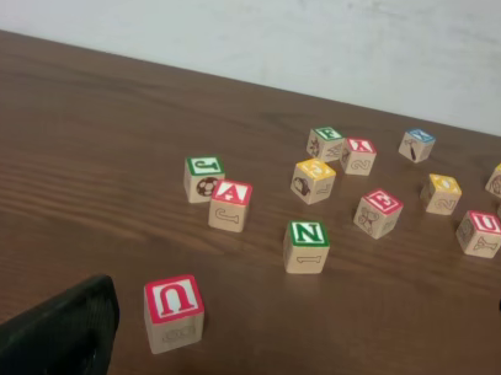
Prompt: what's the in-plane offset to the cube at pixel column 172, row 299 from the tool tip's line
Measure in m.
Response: left by 0.079, down by 0.110

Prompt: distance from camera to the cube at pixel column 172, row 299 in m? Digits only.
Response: 0.239

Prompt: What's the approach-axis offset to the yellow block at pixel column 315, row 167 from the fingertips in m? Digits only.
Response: 0.278

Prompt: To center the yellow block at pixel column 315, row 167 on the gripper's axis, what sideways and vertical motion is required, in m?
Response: right by 0.010, down by 0.111

